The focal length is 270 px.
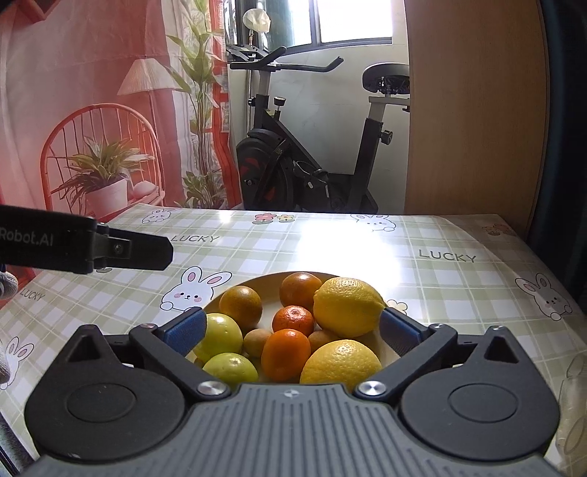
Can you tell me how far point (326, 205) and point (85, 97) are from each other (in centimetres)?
96.3

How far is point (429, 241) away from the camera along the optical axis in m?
0.389

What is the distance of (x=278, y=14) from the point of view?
126.8 cm

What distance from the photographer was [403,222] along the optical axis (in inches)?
17.68

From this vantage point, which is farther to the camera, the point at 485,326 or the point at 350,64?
the point at 350,64

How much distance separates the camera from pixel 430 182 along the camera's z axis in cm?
54.3

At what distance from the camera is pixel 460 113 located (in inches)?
16.95

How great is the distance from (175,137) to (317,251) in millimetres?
745

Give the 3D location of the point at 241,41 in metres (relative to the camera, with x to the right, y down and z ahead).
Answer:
(-0.311, -1.274, 1.384)

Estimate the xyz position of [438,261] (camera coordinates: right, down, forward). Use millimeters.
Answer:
(203, 27, 338)

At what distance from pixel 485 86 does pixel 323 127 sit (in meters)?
1.028

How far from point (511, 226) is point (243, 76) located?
1.530m

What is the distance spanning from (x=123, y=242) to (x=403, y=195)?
4.354ft

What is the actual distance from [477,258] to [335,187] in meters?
0.779

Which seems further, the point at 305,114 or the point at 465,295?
the point at 305,114

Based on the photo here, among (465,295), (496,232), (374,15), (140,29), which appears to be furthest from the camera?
(374,15)

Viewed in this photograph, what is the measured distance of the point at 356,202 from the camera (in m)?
1.059

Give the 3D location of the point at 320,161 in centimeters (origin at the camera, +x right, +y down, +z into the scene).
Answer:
(15.9, -43.1, 141.4)

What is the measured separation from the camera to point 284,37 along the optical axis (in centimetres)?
133.3

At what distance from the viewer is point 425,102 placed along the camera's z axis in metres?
0.469

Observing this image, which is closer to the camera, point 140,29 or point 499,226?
point 499,226

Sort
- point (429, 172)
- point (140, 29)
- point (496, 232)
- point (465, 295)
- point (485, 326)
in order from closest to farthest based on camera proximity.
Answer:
point (485, 326), point (465, 295), point (496, 232), point (429, 172), point (140, 29)

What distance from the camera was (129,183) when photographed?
27.96 inches
